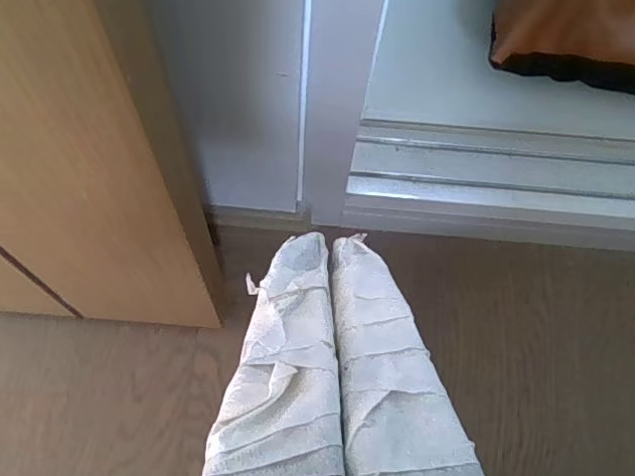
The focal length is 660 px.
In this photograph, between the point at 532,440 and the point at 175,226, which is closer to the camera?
the point at 175,226

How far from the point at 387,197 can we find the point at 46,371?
40.6 cm

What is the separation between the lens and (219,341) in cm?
69.5

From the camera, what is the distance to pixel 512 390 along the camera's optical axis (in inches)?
27.58

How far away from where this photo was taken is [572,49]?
671mm

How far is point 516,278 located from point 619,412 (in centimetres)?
17.3

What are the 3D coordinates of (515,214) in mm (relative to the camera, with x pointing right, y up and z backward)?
(207, 23, -718)

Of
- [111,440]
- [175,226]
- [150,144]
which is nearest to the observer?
[150,144]

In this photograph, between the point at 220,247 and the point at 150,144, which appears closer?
the point at 150,144

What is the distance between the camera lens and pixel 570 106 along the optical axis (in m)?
0.746

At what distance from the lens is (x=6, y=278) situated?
1.811 feet

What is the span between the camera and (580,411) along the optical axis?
0.698 meters

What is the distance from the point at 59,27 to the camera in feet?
0.804

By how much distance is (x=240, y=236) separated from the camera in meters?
0.725

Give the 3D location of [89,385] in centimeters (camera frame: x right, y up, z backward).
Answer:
(-24.1, -15.5, -66.6)

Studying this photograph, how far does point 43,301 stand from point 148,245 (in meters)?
0.227

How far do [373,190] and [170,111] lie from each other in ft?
1.214

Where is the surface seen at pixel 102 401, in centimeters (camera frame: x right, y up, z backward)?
(-22.5, -17.0, -66.1)

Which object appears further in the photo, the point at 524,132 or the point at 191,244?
the point at 524,132

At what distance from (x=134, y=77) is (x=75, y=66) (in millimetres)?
28

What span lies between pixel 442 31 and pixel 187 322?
1.412ft

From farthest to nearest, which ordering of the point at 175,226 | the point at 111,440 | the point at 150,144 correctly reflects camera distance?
the point at 111,440
the point at 175,226
the point at 150,144

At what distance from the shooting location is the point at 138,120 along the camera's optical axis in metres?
0.305
